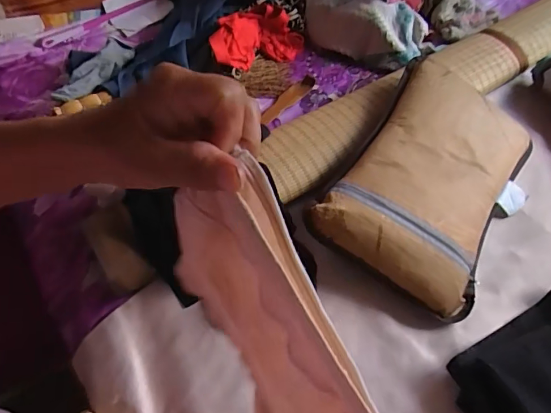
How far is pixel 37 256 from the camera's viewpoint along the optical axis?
26.00 inches

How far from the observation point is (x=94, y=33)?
3.118 feet

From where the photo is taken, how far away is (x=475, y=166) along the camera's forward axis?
69.9 centimetres

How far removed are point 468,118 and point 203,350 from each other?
0.56m

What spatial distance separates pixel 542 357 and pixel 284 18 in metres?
0.77

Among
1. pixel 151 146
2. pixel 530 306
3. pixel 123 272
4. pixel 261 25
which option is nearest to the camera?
pixel 151 146

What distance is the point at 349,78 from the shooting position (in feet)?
3.03

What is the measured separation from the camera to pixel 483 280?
64.5 cm

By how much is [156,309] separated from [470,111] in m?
0.60

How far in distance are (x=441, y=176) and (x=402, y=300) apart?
0.666 ft

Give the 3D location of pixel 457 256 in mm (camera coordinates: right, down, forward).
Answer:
(250, 68, 606)

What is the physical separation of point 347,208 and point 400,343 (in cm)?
18.9

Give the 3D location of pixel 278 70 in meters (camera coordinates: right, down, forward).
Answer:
(0.005, -0.288, 0.911)

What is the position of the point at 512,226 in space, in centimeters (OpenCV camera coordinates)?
(38.0, 3.1, 71.3)

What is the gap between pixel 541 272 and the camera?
663 millimetres

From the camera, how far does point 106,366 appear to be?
0.54 metres

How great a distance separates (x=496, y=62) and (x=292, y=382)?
0.89m

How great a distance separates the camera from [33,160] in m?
0.25

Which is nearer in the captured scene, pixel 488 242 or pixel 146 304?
pixel 146 304

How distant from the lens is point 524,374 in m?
0.52

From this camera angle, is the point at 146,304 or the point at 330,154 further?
the point at 330,154

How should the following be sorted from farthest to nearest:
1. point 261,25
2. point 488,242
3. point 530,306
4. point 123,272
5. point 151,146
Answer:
point 261,25
point 488,242
point 530,306
point 123,272
point 151,146

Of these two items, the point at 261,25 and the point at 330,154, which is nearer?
the point at 330,154
